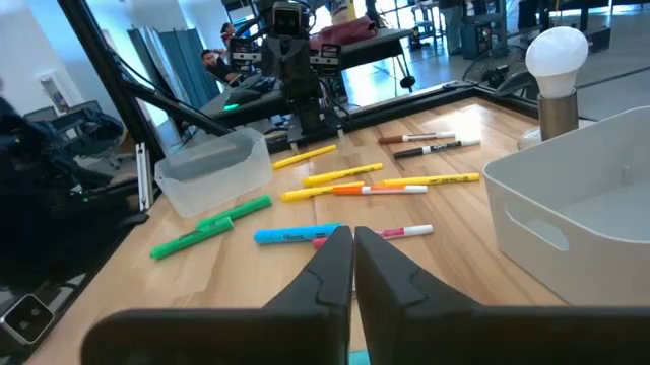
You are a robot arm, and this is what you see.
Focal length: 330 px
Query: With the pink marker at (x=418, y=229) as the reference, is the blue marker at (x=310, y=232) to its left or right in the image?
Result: left
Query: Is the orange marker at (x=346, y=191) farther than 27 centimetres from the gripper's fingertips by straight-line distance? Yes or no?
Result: yes
